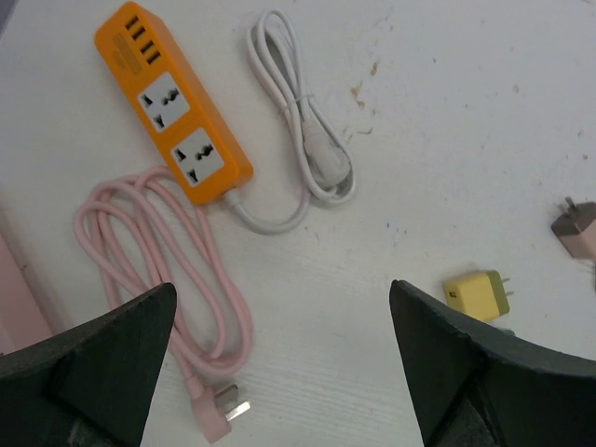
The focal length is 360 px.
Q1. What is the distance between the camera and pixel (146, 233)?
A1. 286 mm, roughly.

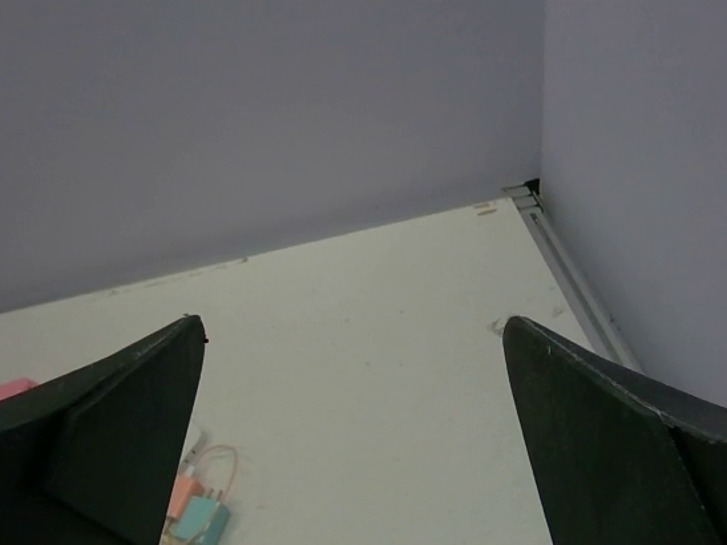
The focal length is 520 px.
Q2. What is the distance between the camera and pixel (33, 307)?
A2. 888 mm, roughly.

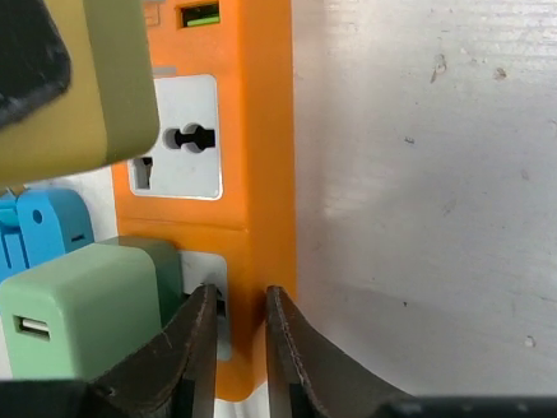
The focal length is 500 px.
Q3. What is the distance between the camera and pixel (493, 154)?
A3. 134 mm, roughly.

